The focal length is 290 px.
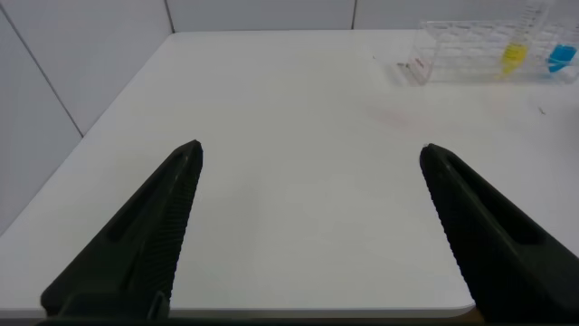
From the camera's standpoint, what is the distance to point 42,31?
31.8cm

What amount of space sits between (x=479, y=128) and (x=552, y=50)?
0.768 ft

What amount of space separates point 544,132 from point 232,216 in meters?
0.39

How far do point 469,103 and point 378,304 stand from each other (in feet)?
1.07

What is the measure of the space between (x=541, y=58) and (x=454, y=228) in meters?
0.54

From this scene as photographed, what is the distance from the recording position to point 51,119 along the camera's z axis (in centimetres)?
32.8

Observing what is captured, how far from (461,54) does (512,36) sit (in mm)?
77

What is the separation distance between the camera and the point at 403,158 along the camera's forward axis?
334mm

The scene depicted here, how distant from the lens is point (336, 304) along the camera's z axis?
220mm

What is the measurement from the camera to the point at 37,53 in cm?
31.2

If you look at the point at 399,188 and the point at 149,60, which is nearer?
the point at 399,188

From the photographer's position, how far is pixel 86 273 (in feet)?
0.21

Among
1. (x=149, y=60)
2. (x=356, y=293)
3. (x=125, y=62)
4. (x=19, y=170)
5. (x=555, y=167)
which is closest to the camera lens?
(x=356, y=293)

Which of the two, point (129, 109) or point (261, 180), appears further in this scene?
point (129, 109)

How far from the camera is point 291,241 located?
26.1cm

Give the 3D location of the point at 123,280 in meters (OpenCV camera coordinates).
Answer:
(-0.035, 0.026, 0.063)

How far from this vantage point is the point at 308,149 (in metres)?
0.35

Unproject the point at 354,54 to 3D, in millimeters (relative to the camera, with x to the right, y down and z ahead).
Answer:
(129, -197, 535)

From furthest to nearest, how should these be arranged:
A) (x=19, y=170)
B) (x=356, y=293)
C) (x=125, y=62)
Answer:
(x=125, y=62)
(x=19, y=170)
(x=356, y=293)

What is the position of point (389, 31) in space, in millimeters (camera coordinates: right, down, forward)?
(224, -278, 617)

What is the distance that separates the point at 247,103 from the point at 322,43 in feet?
0.81

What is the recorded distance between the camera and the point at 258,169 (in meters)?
0.33

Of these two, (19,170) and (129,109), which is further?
(129,109)
